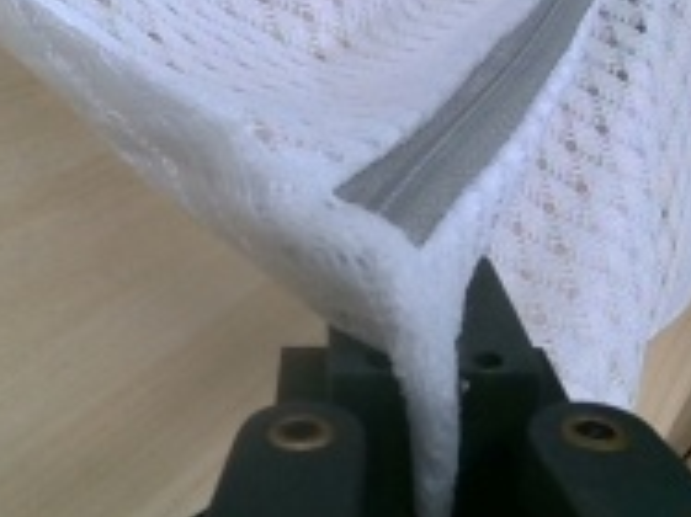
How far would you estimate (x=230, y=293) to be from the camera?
0.539 ft

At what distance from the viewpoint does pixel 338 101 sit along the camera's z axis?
0.547 ft

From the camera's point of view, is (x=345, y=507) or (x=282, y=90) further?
(x=282, y=90)

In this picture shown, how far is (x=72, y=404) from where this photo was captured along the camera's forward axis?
13.7 cm

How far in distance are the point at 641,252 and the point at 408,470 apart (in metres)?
0.104

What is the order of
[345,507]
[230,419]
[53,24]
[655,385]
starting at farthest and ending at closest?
[655,385] → [230,419] → [53,24] → [345,507]

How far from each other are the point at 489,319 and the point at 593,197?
0.263 ft

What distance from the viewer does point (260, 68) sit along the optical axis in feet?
0.556

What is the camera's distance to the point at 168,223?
160 millimetres

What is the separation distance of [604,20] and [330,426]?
12.4 centimetres

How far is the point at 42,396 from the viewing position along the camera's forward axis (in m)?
0.134

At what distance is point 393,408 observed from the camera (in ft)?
0.275

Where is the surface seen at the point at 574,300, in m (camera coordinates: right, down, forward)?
(0.046, 0.009, 0.163)

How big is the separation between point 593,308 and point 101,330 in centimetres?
9.6

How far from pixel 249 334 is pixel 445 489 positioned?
86 mm

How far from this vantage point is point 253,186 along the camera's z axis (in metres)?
0.096

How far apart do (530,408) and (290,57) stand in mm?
115

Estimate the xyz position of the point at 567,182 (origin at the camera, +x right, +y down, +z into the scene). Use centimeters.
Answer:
(4.5, -1.5, 16.3)

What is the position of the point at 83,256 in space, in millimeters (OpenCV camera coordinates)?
(-48, 0, 146)

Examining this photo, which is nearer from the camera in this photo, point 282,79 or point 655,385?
point 282,79

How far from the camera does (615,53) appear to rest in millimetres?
165

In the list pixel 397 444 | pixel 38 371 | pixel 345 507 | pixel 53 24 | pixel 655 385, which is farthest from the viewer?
pixel 655 385
